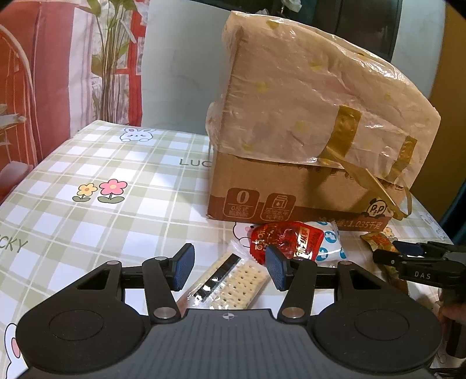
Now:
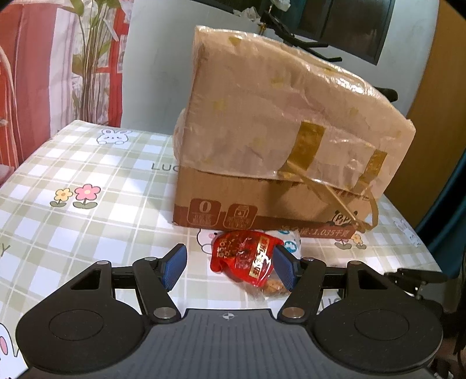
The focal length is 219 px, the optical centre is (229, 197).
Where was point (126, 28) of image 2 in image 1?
[143, 30]
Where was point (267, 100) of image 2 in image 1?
[307, 83]
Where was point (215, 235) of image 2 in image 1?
[251, 228]
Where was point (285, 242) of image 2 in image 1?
[325, 233]
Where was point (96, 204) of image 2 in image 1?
[123, 198]
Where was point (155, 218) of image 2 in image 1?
[188, 212]
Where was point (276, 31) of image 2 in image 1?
hidden
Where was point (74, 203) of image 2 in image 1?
[99, 198]
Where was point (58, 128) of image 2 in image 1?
[79, 128]
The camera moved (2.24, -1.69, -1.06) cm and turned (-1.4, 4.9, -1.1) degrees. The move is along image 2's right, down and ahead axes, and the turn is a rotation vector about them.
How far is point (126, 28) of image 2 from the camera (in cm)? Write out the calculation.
Same point in image 1: (143, 30)
Lens distortion: too large to triangulate
Depth ≈ 52.3 cm
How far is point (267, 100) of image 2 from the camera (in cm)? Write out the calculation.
Same point in image 1: (307, 83)
Lens distortion: too large to triangulate
Depth ≈ 17.6 cm
